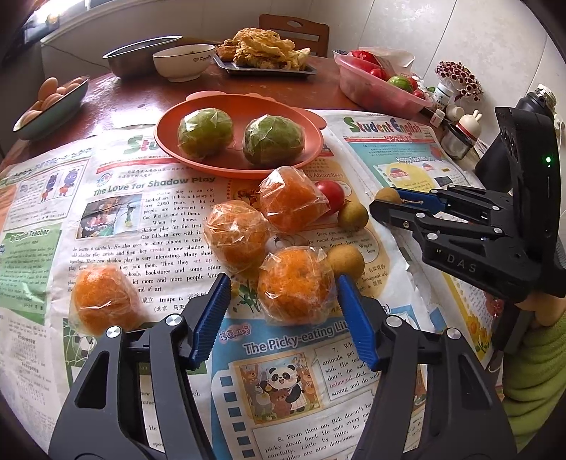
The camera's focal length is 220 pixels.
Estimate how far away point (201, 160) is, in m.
0.17
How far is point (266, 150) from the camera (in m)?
0.16
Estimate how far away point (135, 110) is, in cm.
22.3
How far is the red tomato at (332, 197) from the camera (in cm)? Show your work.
True span ≈ 2.4 cm
Edge pixels: (327, 180), (337, 211)
Span in the image = √((337 - 327)² + (211 - 180)²) = 33 px
Depth = focal length × true span / span in the image = 220 × 2.4 / 33 = 16.0 cm
